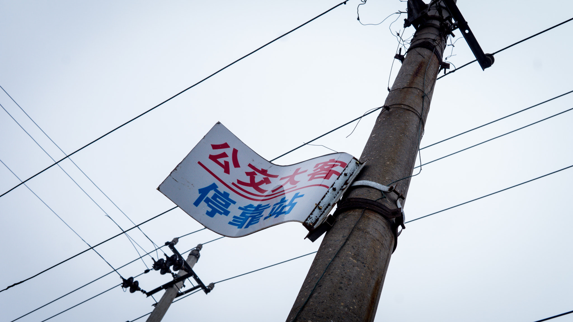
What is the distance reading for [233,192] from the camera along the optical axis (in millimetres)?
3213

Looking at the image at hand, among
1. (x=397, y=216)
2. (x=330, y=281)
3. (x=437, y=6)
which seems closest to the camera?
(x=330, y=281)

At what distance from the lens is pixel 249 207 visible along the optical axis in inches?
121

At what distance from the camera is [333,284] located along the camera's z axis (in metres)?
1.99

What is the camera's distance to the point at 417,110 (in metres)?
3.25

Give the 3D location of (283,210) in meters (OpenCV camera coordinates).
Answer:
(-0.02, 0.36, 2.77)

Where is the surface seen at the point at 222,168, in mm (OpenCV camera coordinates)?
(-571, 66, 3391)

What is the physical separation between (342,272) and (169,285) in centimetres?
821

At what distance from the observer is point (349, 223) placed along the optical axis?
2365mm

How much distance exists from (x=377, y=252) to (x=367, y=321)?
0.41 m

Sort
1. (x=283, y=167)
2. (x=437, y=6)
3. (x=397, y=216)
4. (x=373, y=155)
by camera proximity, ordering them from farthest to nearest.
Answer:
(x=437, y=6) → (x=283, y=167) → (x=373, y=155) → (x=397, y=216)

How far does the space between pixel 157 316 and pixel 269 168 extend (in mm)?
6526

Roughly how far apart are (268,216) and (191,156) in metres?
1.03

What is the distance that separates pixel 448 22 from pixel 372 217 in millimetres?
3419

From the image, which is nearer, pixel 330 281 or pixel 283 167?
pixel 330 281

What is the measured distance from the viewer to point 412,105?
3238mm

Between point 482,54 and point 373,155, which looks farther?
point 482,54

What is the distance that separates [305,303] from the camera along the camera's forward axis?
1.97m

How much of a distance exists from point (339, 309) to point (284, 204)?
1.08m

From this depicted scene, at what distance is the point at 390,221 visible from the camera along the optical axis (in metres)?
2.46

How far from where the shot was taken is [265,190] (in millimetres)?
3209

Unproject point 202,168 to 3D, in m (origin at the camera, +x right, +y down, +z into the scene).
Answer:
(-0.74, 0.07, 3.36)
